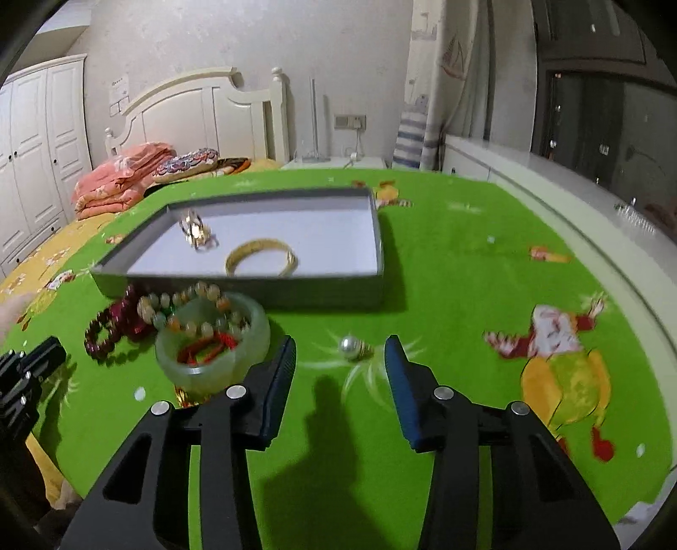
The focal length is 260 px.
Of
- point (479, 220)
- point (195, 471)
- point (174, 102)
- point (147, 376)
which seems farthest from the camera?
point (174, 102)

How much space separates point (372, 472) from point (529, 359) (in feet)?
0.40

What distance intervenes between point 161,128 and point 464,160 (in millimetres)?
1772

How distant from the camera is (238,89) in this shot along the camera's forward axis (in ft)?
3.70

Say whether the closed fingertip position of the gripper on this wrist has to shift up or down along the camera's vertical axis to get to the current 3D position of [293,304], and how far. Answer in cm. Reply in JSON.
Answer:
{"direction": "up", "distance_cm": 1.9}

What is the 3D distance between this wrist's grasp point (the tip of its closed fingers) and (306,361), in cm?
3.1

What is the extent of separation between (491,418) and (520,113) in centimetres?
113.7

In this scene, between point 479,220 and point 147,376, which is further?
point 479,220

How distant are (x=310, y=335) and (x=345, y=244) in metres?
0.11

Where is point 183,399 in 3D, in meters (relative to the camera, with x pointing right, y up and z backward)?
(-0.090, -0.068, -0.118)

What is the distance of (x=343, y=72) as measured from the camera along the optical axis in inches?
41.58

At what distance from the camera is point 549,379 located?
0.12m

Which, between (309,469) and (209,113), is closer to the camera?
(309,469)

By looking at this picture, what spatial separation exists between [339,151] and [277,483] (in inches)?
58.87

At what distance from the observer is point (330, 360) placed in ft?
0.49

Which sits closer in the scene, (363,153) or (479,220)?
(479,220)

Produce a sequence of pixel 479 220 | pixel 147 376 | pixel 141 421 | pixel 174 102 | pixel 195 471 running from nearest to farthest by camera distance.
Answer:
pixel 141 421
pixel 195 471
pixel 147 376
pixel 479 220
pixel 174 102

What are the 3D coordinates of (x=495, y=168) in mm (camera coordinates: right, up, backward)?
(341, 245, -463)

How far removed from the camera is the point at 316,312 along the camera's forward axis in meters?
0.18

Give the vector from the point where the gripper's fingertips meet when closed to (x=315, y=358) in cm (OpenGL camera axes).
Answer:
(-1.6, -1.1, -2.2)

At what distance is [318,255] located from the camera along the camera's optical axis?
234 mm

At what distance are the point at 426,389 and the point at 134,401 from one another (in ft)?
0.56

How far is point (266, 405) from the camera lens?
0.07 metres

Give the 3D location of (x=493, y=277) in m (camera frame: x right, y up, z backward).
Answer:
(0.136, 0.002, -0.205)

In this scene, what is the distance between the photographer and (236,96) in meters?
1.12

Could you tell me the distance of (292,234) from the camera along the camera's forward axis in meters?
0.27

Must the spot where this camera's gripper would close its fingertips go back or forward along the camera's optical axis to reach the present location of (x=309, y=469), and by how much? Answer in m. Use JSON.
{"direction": "back", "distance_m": 0.031}
